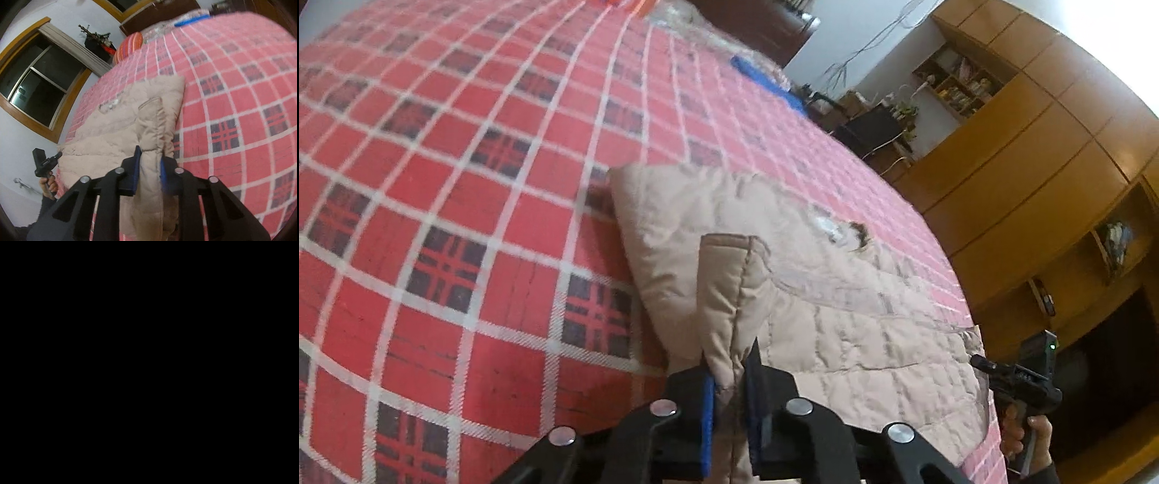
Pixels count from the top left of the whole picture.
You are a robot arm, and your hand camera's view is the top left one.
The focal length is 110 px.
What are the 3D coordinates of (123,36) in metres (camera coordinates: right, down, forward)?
(-0.740, -2.374, 2.499)

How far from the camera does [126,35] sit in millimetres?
2422

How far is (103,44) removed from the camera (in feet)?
6.948

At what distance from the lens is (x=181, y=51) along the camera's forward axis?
0.328 metres

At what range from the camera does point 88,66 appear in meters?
1.953

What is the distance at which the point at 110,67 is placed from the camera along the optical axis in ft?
7.590

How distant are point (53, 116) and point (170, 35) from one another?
6.462ft

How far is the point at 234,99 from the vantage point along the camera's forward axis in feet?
0.476

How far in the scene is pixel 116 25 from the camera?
2178 millimetres

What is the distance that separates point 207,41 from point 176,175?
0.397 m

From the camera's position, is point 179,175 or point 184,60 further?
point 184,60

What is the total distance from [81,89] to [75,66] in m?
0.589

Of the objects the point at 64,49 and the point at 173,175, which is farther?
the point at 64,49

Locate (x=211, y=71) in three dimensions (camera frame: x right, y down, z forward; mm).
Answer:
(134, -108, 205)

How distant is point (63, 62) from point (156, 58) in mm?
2354

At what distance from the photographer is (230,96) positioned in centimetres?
15.2

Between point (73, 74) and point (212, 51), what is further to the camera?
point (73, 74)
